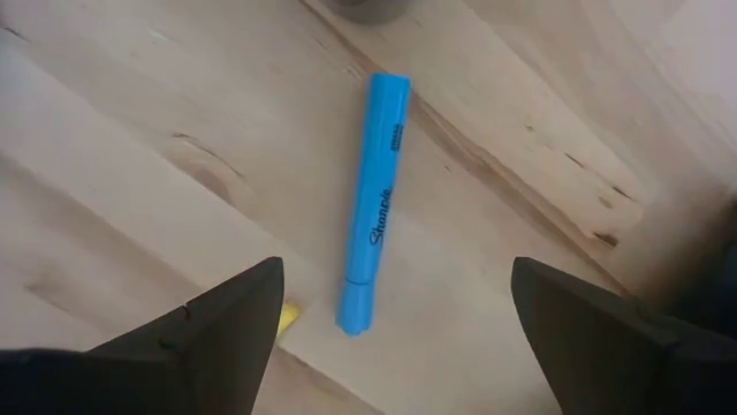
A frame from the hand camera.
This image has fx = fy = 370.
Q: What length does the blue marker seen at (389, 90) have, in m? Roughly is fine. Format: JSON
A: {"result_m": 0.12}
